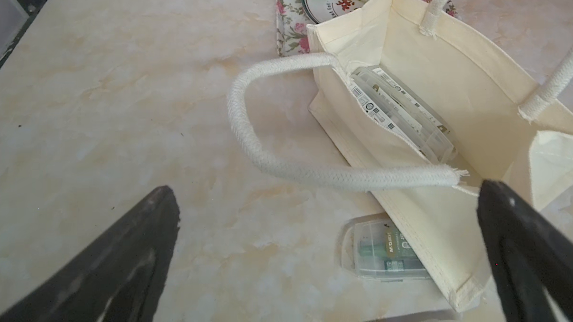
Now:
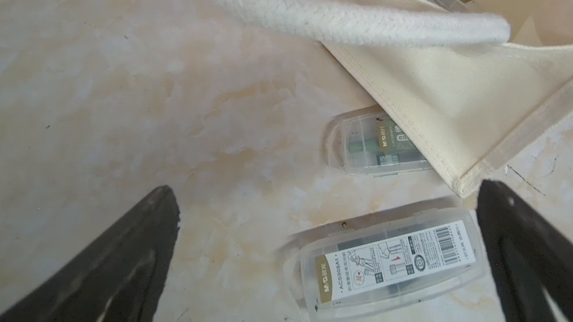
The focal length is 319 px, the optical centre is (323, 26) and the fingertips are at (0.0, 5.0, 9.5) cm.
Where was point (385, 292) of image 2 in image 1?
out of view
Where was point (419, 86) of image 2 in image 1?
[417, 199]
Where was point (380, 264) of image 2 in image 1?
out of view
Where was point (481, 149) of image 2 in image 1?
[470, 266]
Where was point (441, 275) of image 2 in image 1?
out of view
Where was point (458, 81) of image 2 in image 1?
[447, 200]
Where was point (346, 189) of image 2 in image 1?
[357, 292]
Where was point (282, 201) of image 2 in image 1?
[299, 298]
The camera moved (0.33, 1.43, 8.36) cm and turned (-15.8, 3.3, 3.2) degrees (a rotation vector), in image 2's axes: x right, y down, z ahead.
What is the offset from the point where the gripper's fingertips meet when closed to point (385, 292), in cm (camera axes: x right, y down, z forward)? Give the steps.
Match in image 1: out of view, so can't triangulate
Depth by eye ~ 21.2 cm
Right of the camera ~ 4.1 cm
Down from the camera ~ 16.6 cm
From the fingertips = (right, down, depth) - fingertips = (4.1, 16.6, 21.2) - (0.0, 5.0, 9.5) = (4.1, 11.6, 11.7) cm
Between the fingers? no
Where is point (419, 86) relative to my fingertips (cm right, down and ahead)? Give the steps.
Match in image 1: (417, 199)
Lens distortion: small
With the camera's turn undone = (417, 199) rotated by (15.8, -3.3, -3.2) degrees = (395, 92)
Parallax in x = 395 - 419 = -24 px
Pixels from centre = 395 - 323 = 72 px
Depth = (focal length * move right - pixels from centre * move ahead) / parallax = (319 * 0.33 - 72 * 8.36) / (-24) = (105.27 - 601.92) / (-24) = -496.65 / (-24) = 20.7 cm
Right of the camera ~ 6.2 cm
Down from the camera ~ 3.6 cm
From the fingertips = (right, down, depth) - fingertips = (6.2, 3.6, 20.7) - (0.0, 5.0, 9.5) = (6.2, -1.4, 11.2) cm
Between the fingers? no
